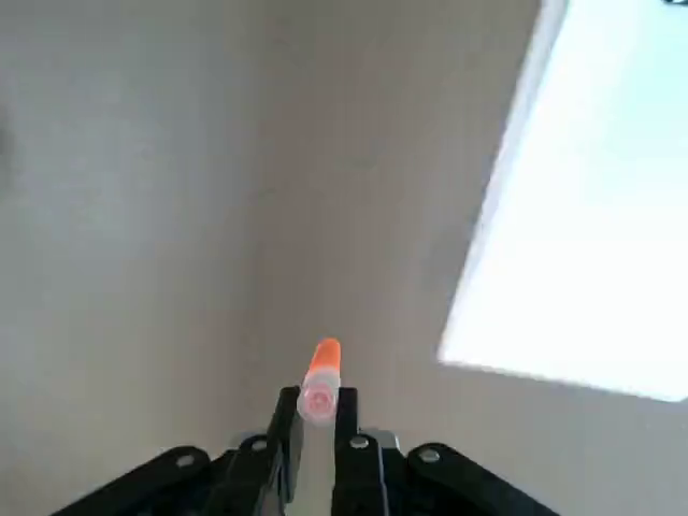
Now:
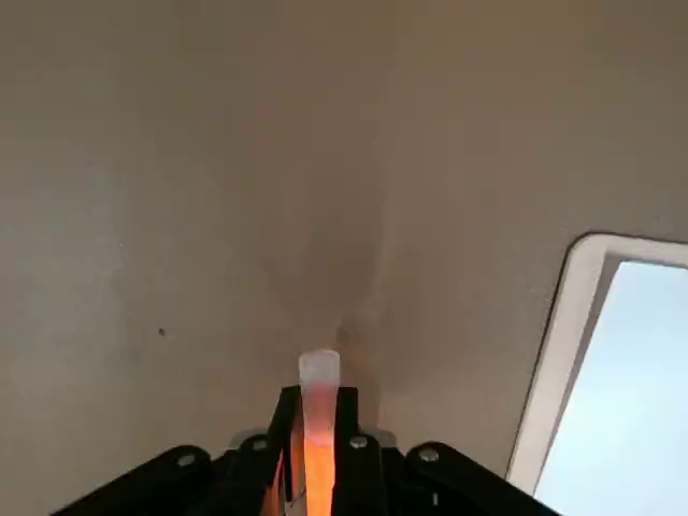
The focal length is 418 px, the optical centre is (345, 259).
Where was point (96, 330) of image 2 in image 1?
[244, 25]
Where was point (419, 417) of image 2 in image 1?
[452, 85]
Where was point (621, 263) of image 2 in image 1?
out of view
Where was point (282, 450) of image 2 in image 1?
on the gripper
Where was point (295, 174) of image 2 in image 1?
out of view
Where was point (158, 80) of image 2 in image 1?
out of view
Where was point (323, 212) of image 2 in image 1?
out of view
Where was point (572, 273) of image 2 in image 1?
out of view
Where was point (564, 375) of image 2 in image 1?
[545, 49]
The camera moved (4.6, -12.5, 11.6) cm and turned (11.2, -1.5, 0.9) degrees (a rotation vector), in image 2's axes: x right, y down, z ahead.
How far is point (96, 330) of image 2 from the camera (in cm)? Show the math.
Match in image 1: (244, 25)
Lens distortion: small
With the camera's turn undone = (244, 25) rotated by (-11.2, 1.5, -0.9) degrees = (261, 125)
Disparity in y = 125 - 330 = -205 px
Pixels from centre = 125 - 259 = -134 px
Depth = (focal length * move down - pixels from centre * move ahead) / disparity = (418 * (-12.5) - (-134) * 11.6) / (-205) = (-5225 - (-1554.4)) / (-205) = -3670.6 / (-205) = 17.9 cm
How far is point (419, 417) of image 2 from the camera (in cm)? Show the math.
Match in image 1: (452, 85)
Lens distortion: small
With the camera's turn undone = (452, 85) rotated by (-11.2, 1.5, -0.9) degrees = (455, 172)
Disparity in y = 172 - 417 = -245 px
Pixels from centre = 172 - 259 = -87 px
Depth = (focal length * move down - pixels from centre * move ahead) / disparity = (418 * (-12.5) - (-87) * 11.6) / (-245) = (-5225 - (-1009.2)) / (-245) = -4215.8 / (-245) = 17.2 cm
